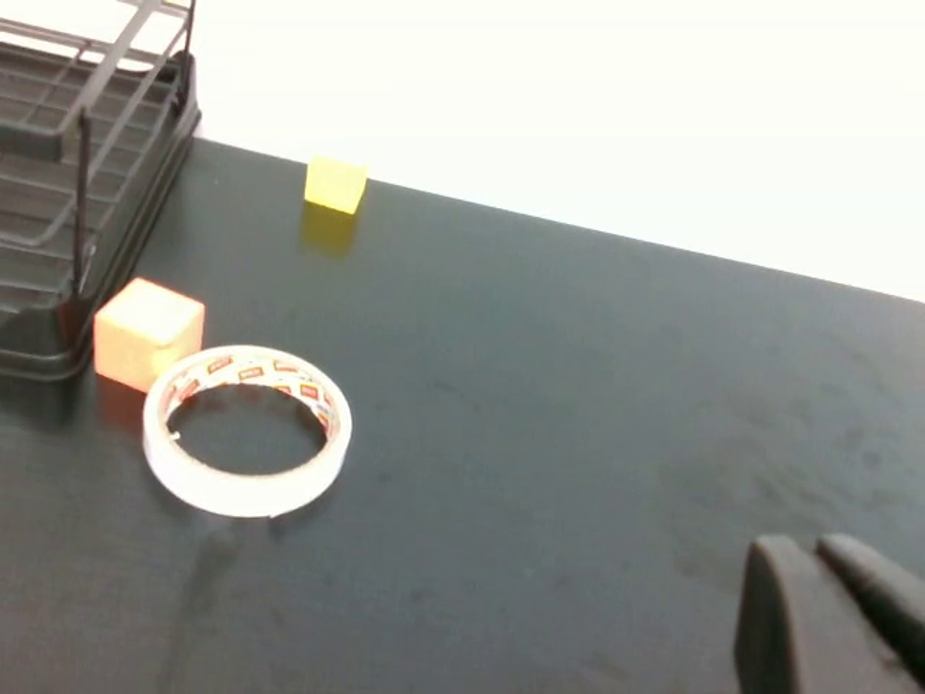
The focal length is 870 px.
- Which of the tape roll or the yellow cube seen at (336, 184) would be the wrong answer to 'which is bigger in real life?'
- the yellow cube
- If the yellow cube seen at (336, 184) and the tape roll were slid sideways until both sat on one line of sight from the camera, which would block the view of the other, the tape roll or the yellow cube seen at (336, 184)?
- the tape roll
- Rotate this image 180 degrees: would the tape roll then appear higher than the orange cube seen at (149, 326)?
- yes
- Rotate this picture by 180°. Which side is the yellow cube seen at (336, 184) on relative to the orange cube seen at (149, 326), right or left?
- left
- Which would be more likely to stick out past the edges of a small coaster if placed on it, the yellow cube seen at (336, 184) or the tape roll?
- the tape roll
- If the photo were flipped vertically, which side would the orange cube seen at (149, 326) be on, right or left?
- left
